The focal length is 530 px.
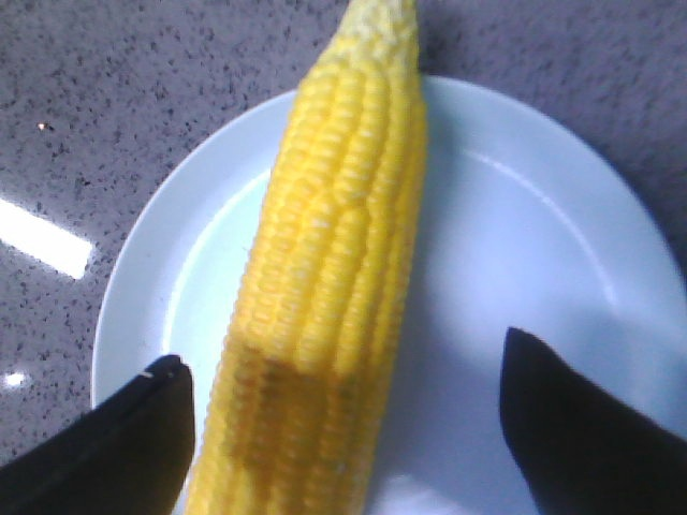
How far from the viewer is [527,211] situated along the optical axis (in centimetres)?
16.4

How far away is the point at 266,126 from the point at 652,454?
0.151m

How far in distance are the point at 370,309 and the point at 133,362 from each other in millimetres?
105

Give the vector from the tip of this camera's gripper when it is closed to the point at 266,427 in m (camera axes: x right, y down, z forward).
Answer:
(-0.021, 0.012, 0.012)

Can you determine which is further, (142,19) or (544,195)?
(142,19)

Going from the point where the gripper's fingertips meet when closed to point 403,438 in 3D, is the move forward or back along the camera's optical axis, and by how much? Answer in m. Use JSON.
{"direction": "forward", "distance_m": 0.050}

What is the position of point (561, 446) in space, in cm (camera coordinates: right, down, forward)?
(3.8, 3.4, 9.1)

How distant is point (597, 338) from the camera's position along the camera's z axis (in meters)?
0.154

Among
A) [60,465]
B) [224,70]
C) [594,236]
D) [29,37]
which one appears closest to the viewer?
[60,465]

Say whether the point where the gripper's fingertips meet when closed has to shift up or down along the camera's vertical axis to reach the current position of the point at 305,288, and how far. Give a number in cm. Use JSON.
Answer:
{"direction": "up", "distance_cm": 2.1}

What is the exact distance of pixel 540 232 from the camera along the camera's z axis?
16.2 cm

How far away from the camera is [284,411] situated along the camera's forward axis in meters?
0.128

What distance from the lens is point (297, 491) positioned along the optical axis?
127mm

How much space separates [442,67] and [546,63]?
0.107ft

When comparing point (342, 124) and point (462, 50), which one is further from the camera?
point (462, 50)

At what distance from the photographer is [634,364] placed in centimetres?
14.6

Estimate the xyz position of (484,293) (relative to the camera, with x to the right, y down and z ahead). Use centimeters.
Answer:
(4.5, 1.5, 16.6)

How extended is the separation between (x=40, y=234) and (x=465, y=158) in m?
0.173

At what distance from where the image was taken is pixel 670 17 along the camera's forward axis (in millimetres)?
161

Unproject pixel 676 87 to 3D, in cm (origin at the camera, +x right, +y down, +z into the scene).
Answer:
(10.0, -4.7, 15.8)

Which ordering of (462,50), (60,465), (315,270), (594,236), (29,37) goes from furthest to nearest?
1. (29,37)
2. (462,50)
3. (594,236)
4. (315,270)
5. (60,465)

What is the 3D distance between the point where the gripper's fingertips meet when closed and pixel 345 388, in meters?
0.014

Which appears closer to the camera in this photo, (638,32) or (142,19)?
(638,32)

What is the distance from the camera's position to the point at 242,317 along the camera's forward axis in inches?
5.41

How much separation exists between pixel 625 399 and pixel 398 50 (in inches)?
4.47

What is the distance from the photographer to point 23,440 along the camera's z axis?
0.209 metres

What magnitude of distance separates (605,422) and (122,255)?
16.5 cm
